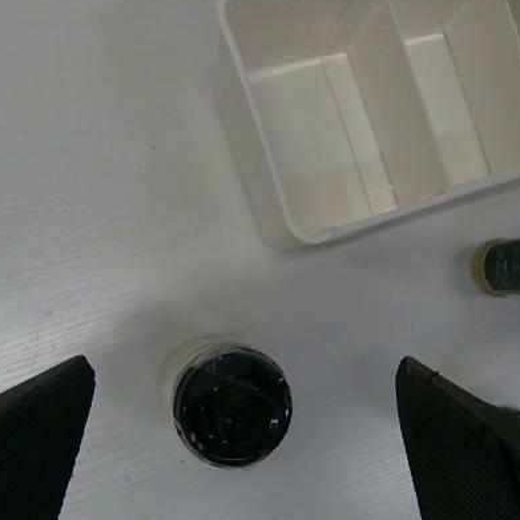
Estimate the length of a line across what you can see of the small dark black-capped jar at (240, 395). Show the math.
Actual size ≈ 5.5 cm
Endpoints: (175, 423), (284, 377)
Size in the image = √((284 - 175)² + (423 - 377)²) = 118 px
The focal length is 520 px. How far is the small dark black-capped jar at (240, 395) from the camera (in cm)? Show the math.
Depth = focal length · actual size / size in the image = 520 · 5.5 / 118 = 24.2 cm
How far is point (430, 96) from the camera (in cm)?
39.9
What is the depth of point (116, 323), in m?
0.339
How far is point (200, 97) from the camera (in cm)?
35.9
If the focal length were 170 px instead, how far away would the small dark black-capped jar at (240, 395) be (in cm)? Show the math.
Depth = focal length · actual size / size in the image = 170 · 5.5 / 118 = 7.9 cm
